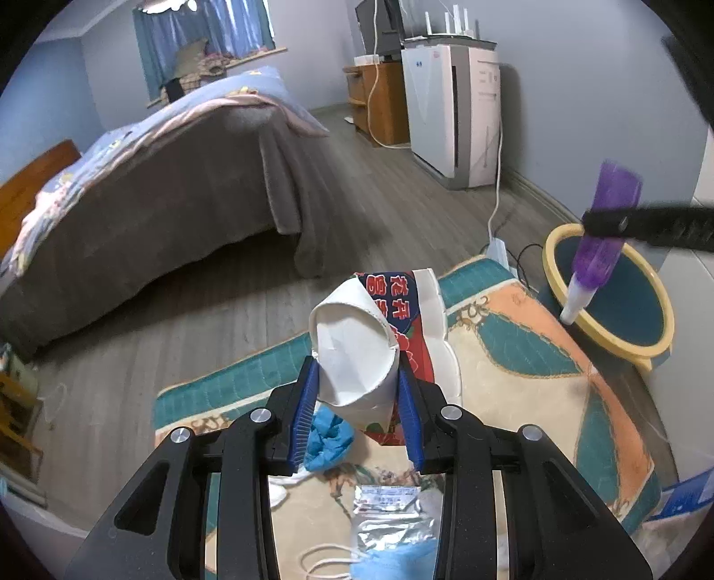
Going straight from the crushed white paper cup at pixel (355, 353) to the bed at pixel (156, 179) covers 0.70 metres.
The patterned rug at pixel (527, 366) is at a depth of 0.24 metres.
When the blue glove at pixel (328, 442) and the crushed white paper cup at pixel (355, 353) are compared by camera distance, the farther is the blue glove.
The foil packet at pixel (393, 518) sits 0.17 metres from the camera.
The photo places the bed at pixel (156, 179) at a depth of 0.50 metres.
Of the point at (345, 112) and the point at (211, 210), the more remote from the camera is the point at (345, 112).
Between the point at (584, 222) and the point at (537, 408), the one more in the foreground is the point at (584, 222).
